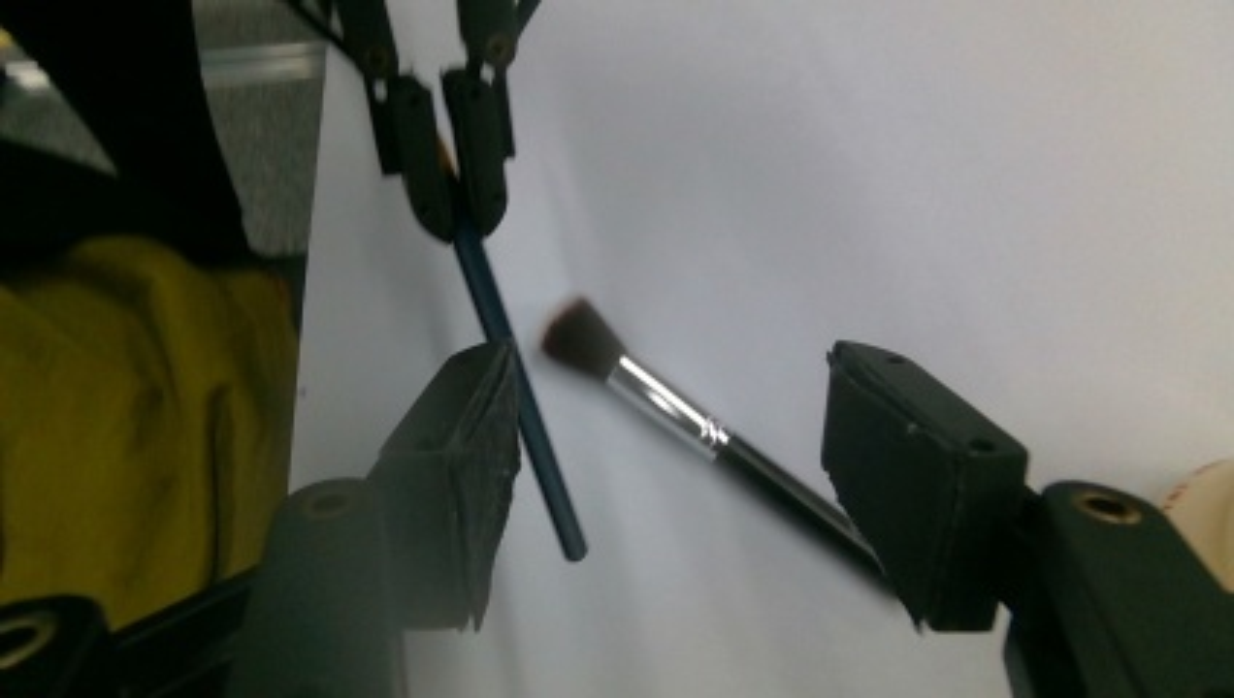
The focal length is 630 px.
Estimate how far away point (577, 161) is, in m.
0.278
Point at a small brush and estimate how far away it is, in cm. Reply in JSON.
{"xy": [580, 341], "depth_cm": 21.8}
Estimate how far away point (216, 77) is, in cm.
117.6
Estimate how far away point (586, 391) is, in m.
0.227
